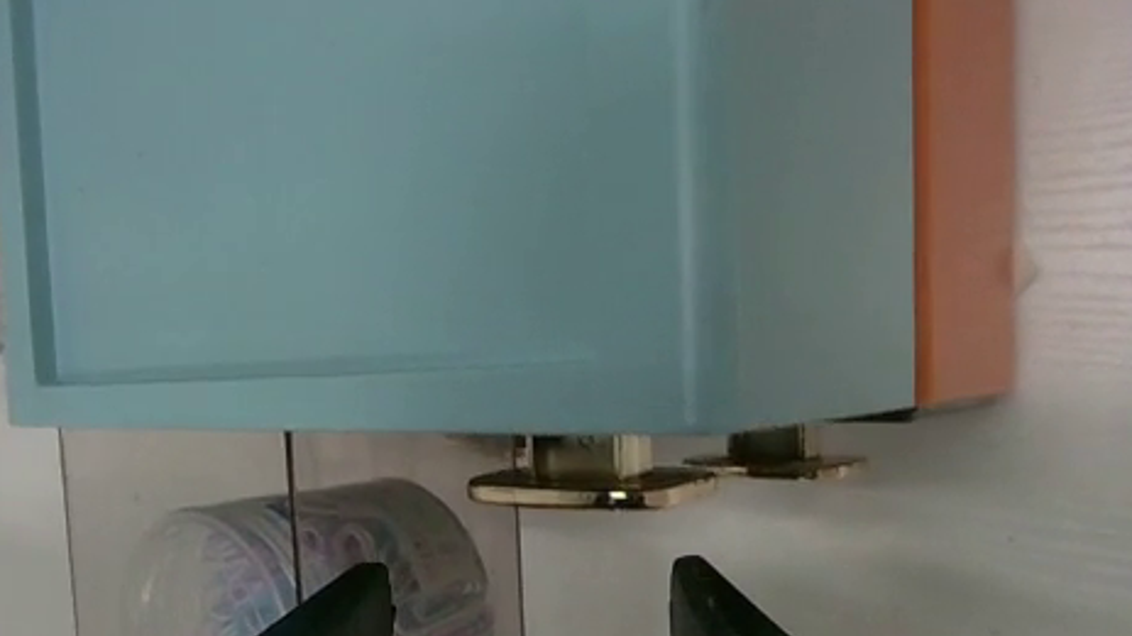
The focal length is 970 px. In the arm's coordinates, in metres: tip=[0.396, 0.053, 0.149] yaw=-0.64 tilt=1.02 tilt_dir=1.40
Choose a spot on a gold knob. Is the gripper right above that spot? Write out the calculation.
Gold knob: pixel (585, 488)
Where the gripper would land: (834, 521)
Offset right in the picture: about 0.009 m, after correcting for the viewing angle (in raw pixels, the point is left of the landing spot)
Offset up in the picture: about 0.014 m
Picture right, in the arm's axes = (cos(yaw), sin(yaw)) = (cos(-0.64), sin(-0.64)) = (0.802, -0.597)
Picture up, in the arm's axes = (-sin(yaw), cos(yaw)) = (0.597, 0.802)
Move = offset right * picture right + offset up * picture up = 0.009 * (0.802, -0.597) + 0.014 * (0.597, 0.802) = (0.016, 0.006) m
New position = tip + move = (0.396, 0.053) + (0.016, 0.006) = (0.412, 0.059) m
Distance to move = sqrt(0.016^2 + 0.006^2) = 0.017 m
Lined up (within 0.02 m)? 0.017 < 0.02, so yes
